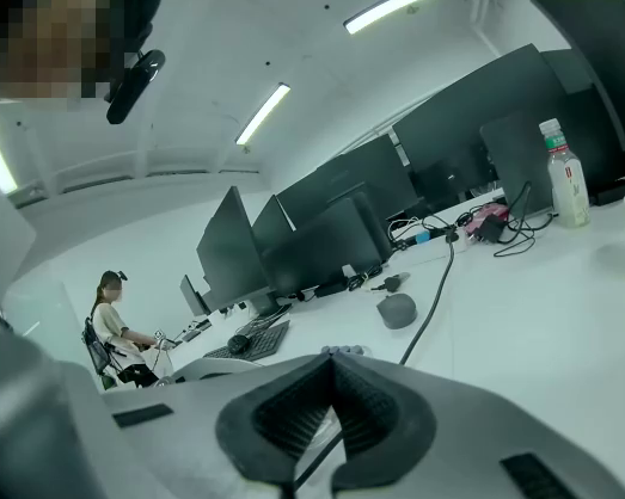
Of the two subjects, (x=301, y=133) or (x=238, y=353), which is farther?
(x=301, y=133)

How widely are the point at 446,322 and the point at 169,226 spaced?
3.479 m

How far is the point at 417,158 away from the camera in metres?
0.602

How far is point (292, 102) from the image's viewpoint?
2.847 meters

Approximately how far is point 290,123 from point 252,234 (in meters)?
3.912

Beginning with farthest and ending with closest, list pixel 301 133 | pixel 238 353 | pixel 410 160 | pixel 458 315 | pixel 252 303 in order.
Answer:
pixel 301 133 → pixel 252 303 → pixel 410 160 → pixel 238 353 → pixel 458 315

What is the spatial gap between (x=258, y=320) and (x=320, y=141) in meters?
3.567

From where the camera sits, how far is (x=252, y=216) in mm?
3743

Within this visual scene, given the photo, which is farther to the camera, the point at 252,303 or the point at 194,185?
the point at 194,185

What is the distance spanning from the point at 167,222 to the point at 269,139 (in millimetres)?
2628

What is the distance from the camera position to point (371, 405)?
0.057 metres

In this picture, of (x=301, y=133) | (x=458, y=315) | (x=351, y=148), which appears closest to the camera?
(x=458, y=315)

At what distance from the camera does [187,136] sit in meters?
2.529

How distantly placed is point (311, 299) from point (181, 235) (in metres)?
2.944

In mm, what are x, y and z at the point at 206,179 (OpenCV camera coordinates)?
(-2153, -1409, 3328)

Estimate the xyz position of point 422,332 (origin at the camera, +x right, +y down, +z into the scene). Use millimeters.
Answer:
(143, 109, 196)

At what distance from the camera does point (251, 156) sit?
156.99 inches

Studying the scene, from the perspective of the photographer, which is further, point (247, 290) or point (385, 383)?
point (247, 290)

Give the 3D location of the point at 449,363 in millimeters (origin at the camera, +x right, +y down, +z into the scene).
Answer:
(150, 126, 144)

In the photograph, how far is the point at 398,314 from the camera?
256 mm

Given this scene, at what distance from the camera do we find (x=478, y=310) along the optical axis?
17.9 centimetres

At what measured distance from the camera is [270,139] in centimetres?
365.6

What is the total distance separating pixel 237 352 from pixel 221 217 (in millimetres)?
418
